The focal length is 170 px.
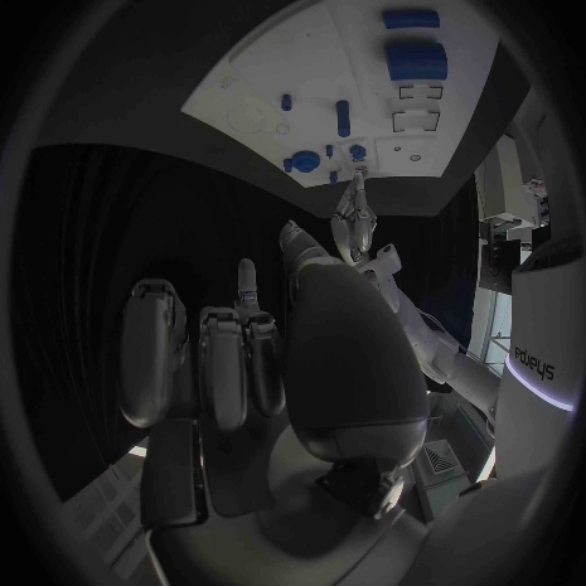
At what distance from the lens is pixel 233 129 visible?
0.732ft

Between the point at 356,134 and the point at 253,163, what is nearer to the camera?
the point at 356,134

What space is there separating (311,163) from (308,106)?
0.475 ft

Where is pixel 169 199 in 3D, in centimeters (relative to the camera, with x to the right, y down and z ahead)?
(-49.4, -30.2, 53.0)

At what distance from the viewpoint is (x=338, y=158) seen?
12.44 inches

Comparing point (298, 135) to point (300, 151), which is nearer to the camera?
point (298, 135)

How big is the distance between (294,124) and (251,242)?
609 millimetres

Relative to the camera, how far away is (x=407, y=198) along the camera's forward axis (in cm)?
46.9

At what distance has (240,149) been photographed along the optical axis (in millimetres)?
289

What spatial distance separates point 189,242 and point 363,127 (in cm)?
69.2

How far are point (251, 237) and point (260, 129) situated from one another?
1.851 ft

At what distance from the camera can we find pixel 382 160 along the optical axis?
11.35 inches

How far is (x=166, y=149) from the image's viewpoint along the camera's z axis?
234 millimetres

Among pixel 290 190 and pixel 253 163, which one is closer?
pixel 253 163

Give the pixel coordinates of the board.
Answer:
[450, 122]

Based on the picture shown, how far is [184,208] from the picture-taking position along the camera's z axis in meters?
0.59

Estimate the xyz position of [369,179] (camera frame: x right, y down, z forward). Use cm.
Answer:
(21.1, -24.5, 39.5)

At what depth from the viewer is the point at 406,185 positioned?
385 mm
